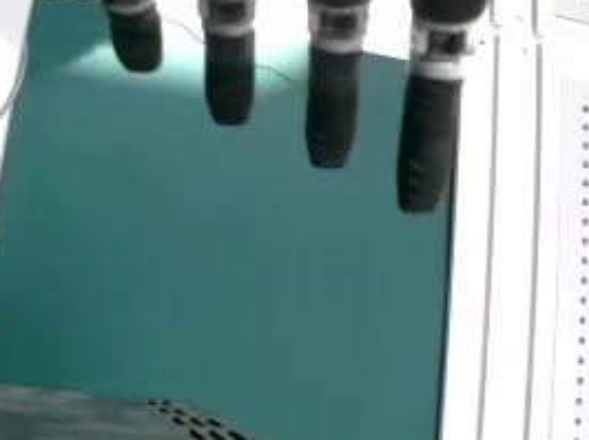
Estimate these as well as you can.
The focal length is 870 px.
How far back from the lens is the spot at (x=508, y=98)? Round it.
Approximately 94 cm
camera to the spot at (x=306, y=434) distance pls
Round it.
Approximately 80 cm
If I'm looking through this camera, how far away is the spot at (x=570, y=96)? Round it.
Approximately 97 cm
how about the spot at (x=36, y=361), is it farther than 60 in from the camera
No
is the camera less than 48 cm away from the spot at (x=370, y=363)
No
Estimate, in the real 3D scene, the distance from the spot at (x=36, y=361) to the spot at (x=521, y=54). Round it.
Approximately 60 cm
